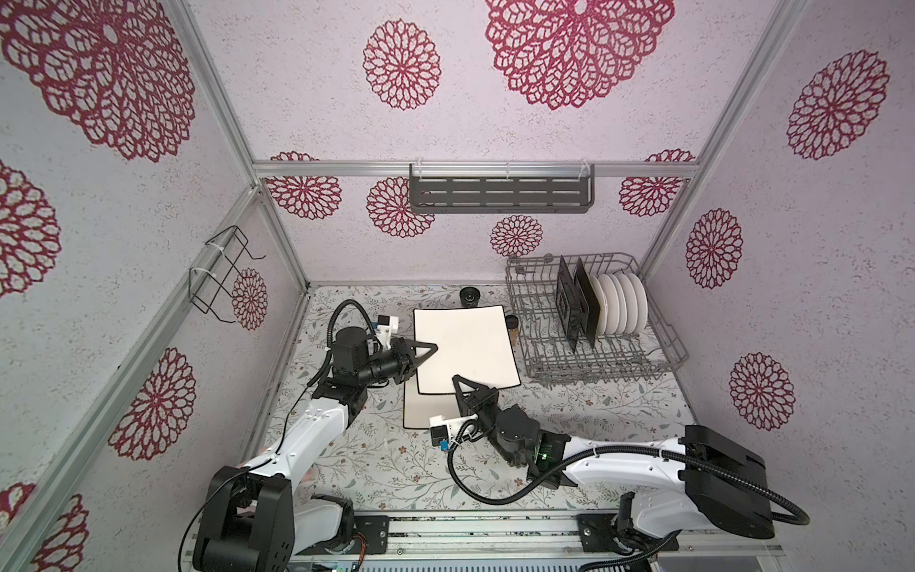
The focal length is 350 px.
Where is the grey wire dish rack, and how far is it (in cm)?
(594, 318), 95.0 cm
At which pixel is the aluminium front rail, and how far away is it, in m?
(374, 535), 0.748 m
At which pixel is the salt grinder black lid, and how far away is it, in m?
(467, 292), 1.044 m
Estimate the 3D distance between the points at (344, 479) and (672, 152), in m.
1.170
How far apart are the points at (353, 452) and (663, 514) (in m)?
0.655
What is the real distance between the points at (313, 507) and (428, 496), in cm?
29.5
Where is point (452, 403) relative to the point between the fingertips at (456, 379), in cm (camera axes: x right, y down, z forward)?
-0.9, 4.3, -3.0
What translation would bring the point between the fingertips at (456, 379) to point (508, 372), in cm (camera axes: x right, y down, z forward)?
10.8, -1.5, -1.1
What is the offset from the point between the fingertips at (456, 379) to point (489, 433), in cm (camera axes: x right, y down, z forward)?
6.0, 8.1, -10.2
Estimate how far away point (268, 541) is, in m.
0.406
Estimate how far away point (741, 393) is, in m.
0.846
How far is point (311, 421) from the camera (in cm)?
54.3
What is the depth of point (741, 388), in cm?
84.6
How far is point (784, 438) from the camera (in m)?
0.737
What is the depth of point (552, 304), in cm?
116.9
